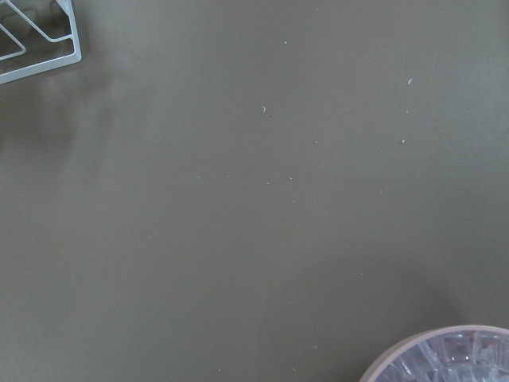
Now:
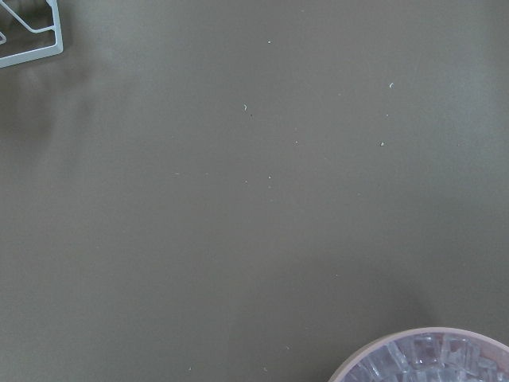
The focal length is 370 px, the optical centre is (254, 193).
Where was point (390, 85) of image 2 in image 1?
[409, 81]
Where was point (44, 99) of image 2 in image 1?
[65, 107]
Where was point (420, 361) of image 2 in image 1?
[452, 359]
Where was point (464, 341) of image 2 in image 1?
[495, 337]
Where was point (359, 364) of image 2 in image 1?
[391, 363]
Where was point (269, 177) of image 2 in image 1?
[290, 177]
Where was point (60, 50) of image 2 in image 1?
[79, 58]
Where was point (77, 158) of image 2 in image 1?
[100, 165]
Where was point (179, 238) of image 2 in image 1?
[203, 241]
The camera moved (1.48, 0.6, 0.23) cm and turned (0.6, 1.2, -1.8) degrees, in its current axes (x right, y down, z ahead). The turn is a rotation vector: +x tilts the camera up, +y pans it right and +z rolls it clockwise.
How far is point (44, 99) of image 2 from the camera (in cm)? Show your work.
Same point in image 1: (65, 107)
Lens distortion: small
Corrected for the turn = (65, 107) rotated by (-0.6, -1.2, 1.8) degrees = (58, 104)
Disparity in x = 58 - 44 = 14 px
Pixels from centre = 58 - 254 = -196 px
Depth = (focal length · move right - pixels from centre · move ahead) / disparity = (370 · 1.48 - (-196) · 0.23) / 14 = (547.6 - (-45.08)) / 14 = 592.68 / 14 = 42.3 cm
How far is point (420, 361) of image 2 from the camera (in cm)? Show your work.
Same point in image 1: (452, 359)
Lens distortion: small
Corrected for the turn = (452, 359) rotated by (-0.6, -1.2, 1.8) degrees = (438, 368)
Disparity in x = 438 - 420 = 18 px
Pixels from centre = 438 - 254 = 184 px
Depth = (focal length · move right - pixels from centre · move ahead) / disparity = (370 · 1.48 - 184 · 0.23) / 18 = (547.6 - 42.32) / 18 = 505.28 / 18 = 28.1 cm
